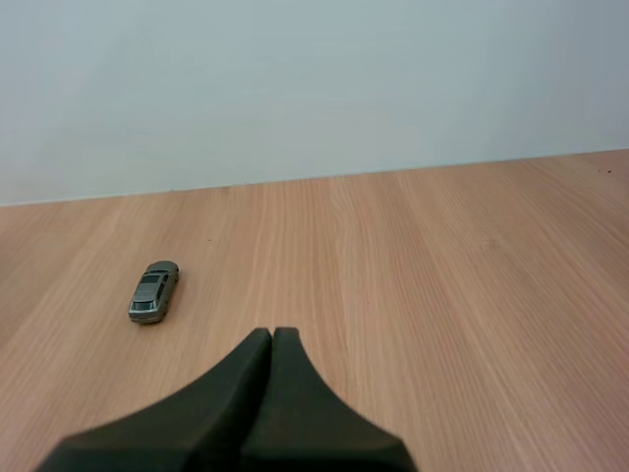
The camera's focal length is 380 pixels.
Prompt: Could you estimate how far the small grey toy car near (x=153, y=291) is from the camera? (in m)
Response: The depth is 0.297 m.

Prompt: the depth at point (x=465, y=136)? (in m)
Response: 0.454 m or so.

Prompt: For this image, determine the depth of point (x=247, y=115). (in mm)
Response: Roughly 434 mm from the viewpoint.

